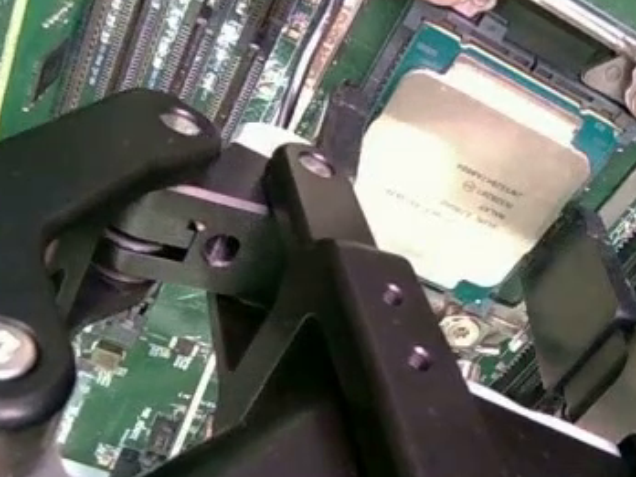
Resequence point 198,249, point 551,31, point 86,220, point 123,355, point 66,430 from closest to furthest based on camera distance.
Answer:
point 86,220
point 198,249
point 551,31
point 123,355
point 66,430

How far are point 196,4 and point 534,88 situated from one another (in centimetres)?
6.4

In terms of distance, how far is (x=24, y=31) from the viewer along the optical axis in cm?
10.9

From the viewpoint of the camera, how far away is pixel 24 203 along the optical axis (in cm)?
8.0

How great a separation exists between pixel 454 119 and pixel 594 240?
0.036 meters

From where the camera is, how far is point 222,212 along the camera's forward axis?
0.339ft

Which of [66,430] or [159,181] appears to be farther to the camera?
[66,430]

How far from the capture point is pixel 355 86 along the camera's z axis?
0.138 meters

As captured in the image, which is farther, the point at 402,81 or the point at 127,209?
the point at 402,81

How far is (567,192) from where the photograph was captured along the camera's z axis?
14.1cm

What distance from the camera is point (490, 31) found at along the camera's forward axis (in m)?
0.129

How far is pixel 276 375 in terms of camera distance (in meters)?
0.094

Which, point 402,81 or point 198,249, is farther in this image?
point 402,81

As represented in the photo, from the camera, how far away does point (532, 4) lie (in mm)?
126

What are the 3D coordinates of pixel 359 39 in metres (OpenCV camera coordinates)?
(0.008, -0.037, 0.134)

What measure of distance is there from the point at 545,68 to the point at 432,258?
47mm

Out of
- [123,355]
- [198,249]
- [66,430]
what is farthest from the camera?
[66,430]

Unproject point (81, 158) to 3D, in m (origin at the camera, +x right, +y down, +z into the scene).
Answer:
(-0.028, -0.010, 0.090)

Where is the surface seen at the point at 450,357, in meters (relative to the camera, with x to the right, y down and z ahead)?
(0.015, 0.013, 0.079)

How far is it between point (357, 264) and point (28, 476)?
0.040m

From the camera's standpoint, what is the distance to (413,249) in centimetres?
15.4

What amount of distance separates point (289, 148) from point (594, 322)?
0.198ft

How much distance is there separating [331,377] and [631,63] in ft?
0.292
